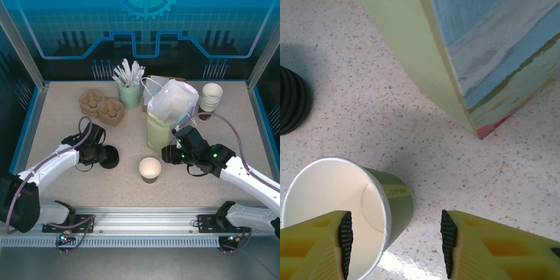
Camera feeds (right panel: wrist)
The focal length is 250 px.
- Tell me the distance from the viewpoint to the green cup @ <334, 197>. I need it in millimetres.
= 238
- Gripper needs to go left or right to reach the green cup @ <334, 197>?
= left
